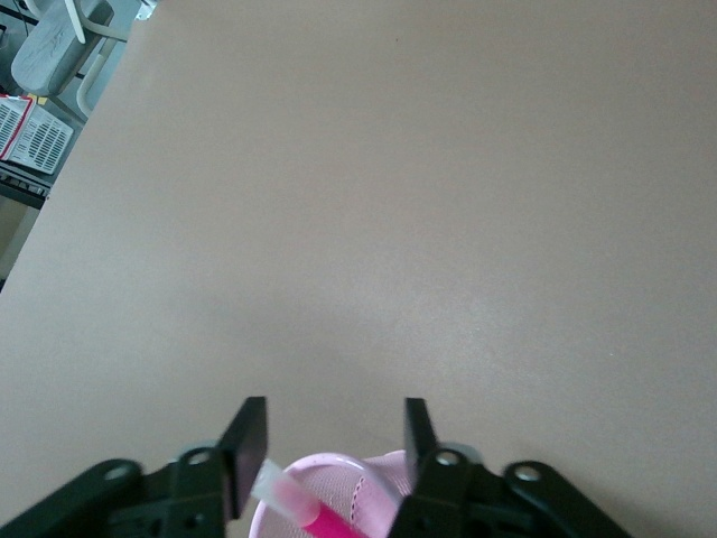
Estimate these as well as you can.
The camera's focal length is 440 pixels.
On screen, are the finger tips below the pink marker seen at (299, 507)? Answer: no
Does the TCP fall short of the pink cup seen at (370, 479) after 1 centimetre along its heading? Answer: yes
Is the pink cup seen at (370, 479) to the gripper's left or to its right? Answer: right
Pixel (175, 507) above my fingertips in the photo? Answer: no
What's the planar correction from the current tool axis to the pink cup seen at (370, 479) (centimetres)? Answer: right: 1.4 centimetres and down: 3.5 centimetres
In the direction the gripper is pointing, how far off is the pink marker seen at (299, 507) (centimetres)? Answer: 2.5 centimetres
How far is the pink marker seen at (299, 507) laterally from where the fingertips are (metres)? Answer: left: 0.017 metres
